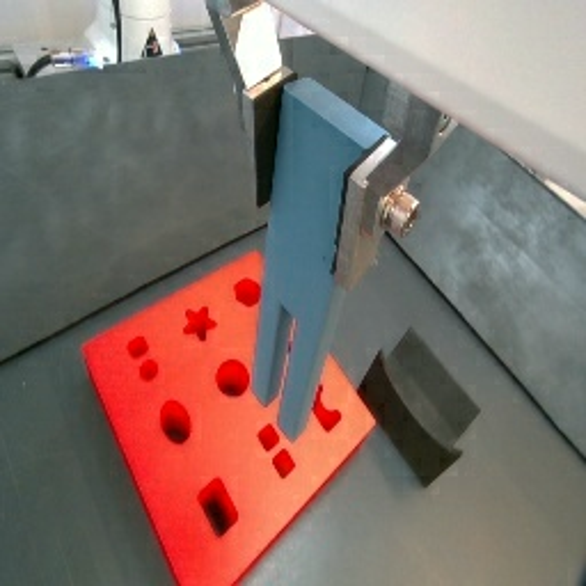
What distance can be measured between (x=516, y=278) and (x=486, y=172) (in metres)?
0.14

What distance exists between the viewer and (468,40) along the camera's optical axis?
63 millimetres

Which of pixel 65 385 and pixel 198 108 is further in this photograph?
pixel 198 108

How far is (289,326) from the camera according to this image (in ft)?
0.62

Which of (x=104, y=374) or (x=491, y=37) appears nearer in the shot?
(x=491, y=37)

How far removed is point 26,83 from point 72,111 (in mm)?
43

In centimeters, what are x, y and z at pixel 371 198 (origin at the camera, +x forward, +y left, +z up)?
(10.4, -2.5, 2.1)

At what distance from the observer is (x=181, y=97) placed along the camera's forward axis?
1.551 ft

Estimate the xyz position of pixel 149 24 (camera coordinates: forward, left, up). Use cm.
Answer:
(53.8, 20.6, 30.9)

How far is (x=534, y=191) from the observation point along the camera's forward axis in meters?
0.54

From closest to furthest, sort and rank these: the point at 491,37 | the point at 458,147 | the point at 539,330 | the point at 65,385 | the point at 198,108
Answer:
1. the point at 491,37
2. the point at 65,385
3. the point at 198,108
4. the point at 539,330
5. the point at 458,147

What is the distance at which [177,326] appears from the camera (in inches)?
15.70

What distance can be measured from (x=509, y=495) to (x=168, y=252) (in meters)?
0.49

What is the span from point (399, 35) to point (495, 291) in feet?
1.90

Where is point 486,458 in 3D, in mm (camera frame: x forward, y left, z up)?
(460, -259, -159)

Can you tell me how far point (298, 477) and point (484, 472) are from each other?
0.859 feet

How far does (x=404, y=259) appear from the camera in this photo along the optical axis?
61.9 cm

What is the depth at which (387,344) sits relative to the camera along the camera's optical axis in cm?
51.8

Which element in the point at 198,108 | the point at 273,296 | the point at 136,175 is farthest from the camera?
the point at 198,108

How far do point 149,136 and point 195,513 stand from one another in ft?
1.12

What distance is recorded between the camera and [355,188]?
0.10 metres

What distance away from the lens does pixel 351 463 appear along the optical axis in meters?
0.42

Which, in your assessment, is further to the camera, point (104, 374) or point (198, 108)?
point (198, 108)
